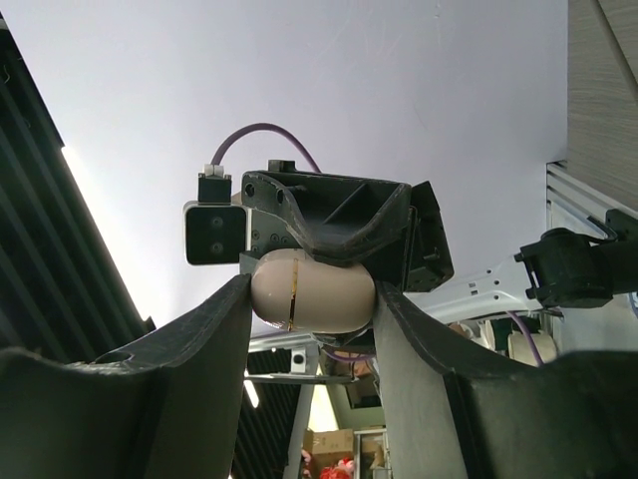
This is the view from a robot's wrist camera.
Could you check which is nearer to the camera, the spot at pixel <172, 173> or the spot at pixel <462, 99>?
The spot at pixel <462, 99>.

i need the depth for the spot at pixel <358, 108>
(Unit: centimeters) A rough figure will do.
71 cm.

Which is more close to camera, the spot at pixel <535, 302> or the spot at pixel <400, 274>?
The spot at pixel <400, 274>.

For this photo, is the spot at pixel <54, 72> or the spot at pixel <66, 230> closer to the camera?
The spot at pixel <54, 72>.

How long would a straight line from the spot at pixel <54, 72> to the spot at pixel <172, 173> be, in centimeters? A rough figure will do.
28 cm.

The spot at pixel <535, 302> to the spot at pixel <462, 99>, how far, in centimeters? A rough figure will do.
40 cm.

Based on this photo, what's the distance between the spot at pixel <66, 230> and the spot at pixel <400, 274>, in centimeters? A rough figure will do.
221 cm.

